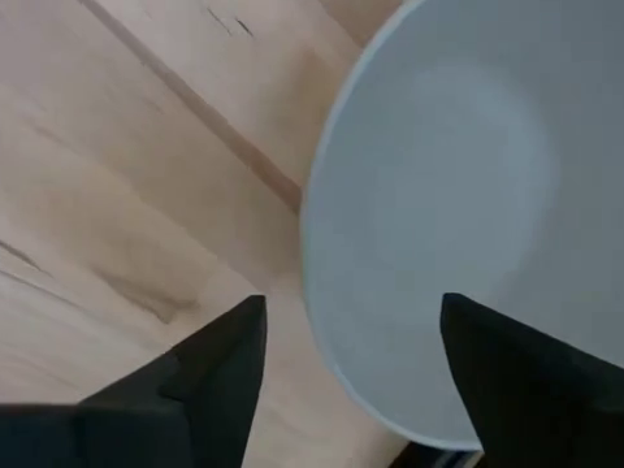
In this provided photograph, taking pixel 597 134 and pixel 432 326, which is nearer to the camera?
pixel 597 134

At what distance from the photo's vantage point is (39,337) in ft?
0.53

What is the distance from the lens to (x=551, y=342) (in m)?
0.08

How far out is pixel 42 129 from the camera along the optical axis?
147mm

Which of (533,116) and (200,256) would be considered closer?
(200,256)

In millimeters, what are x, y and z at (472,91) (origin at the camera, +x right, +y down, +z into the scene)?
(75, -66, 196)

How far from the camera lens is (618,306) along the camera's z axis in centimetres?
17.7

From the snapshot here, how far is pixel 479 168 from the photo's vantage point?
0.678ft

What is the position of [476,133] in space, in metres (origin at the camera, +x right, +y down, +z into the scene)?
(0.079, -0.048, 0.202)

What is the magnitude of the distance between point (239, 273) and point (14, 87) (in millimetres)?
104

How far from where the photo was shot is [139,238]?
0.17 m

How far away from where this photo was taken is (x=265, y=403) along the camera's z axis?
201mm

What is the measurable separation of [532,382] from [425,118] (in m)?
0.15

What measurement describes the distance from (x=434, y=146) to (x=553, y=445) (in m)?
0.15

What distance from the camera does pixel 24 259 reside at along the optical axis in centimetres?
15.5

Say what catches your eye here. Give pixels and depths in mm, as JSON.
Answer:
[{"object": "grey bowl", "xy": [506, 195], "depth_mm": 215}]

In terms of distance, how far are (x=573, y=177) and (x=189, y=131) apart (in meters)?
0.18

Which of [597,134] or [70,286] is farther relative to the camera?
[597,134]
